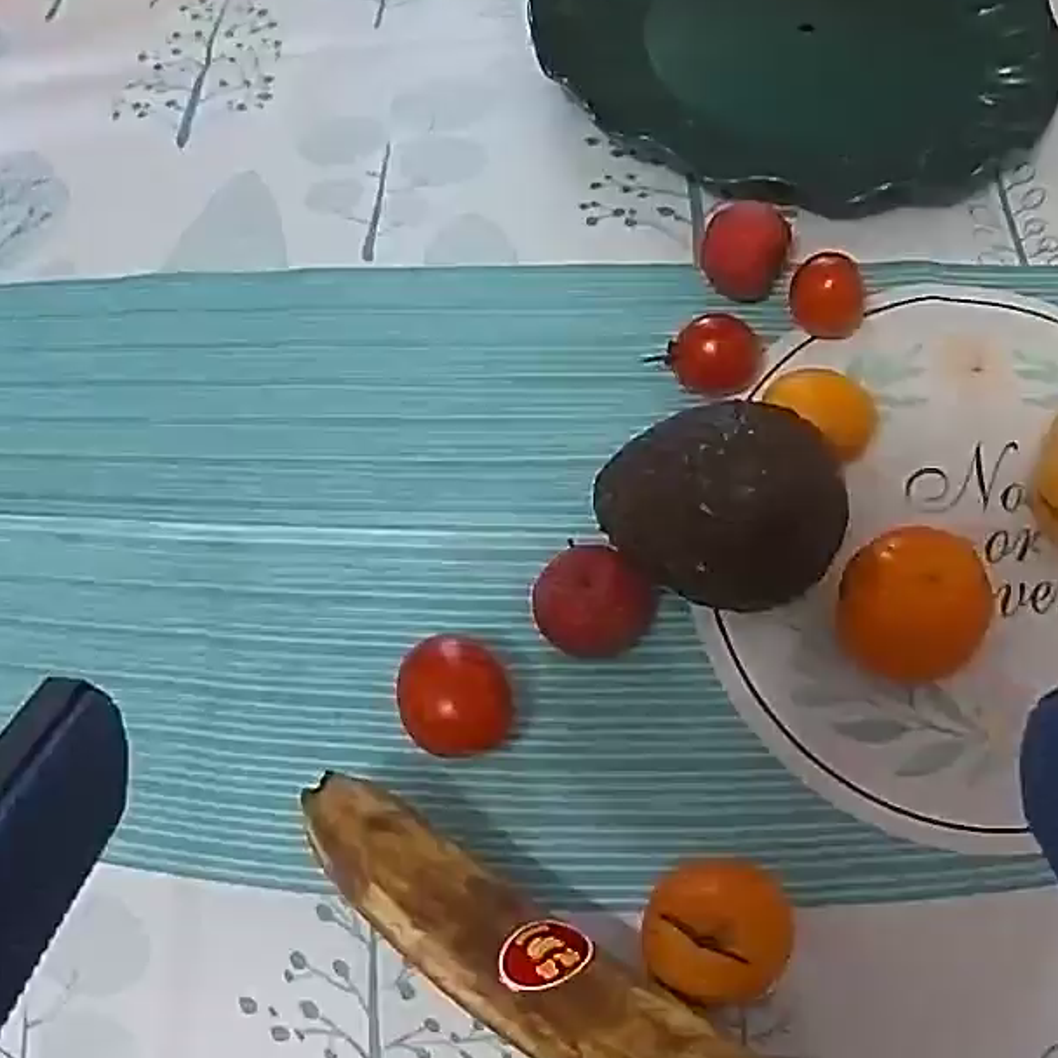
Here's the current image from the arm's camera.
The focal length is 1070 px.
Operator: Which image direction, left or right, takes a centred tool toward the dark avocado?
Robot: Right.
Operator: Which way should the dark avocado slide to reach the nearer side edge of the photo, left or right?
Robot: Right.
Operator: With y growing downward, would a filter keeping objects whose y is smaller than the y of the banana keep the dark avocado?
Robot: Yes.
